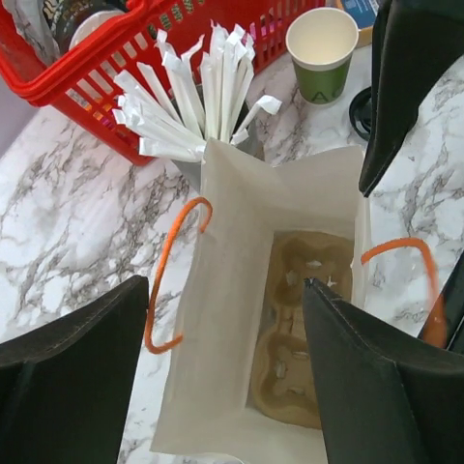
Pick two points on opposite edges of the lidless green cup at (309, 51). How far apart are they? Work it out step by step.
Real span: about 8.3 cm
Edge pixels: (286, 45), (349, 63)
Span in pixels = sqrt((349 - 286)^2 + (63 - 45)^2) = 66 px
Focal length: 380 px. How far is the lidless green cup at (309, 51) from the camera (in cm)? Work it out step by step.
Depth = focal length * real span / span in pixels = 380 * 8.3 / 66 = 47.8 cm
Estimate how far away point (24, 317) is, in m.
0.559
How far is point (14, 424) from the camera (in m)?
0.063
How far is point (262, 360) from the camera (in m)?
0.430
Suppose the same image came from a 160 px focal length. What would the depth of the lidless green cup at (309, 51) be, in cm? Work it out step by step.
Depth = focal length * real span / span in pixels = 160 * 8.3 / 66 = 20.1 cm
